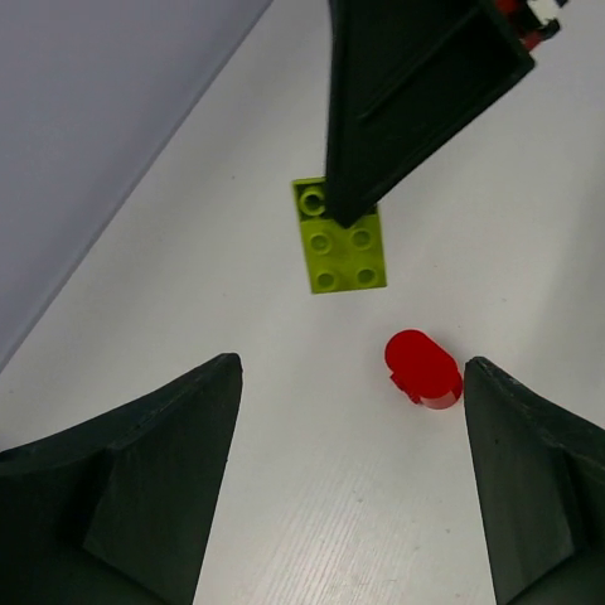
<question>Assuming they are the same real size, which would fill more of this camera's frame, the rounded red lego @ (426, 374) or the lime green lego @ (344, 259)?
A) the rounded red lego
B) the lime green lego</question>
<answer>B</answer>
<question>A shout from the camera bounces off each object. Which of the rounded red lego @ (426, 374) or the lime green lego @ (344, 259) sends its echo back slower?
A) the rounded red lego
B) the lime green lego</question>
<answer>A</answer>
